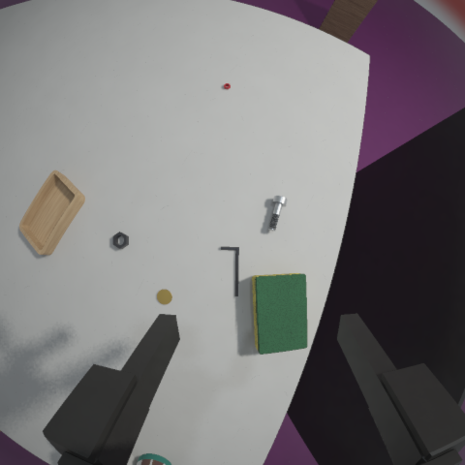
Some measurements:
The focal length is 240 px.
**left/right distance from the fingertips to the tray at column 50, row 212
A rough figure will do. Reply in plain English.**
My estimate is 0.30 m to the left.

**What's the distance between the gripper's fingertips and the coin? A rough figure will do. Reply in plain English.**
0.21 m in a straight line.

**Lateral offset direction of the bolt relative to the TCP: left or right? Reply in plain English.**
Right, judging by the image.

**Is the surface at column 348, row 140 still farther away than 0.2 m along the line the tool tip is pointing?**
yes

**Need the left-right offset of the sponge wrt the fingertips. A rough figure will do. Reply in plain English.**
Just about 0.03 m to the right.

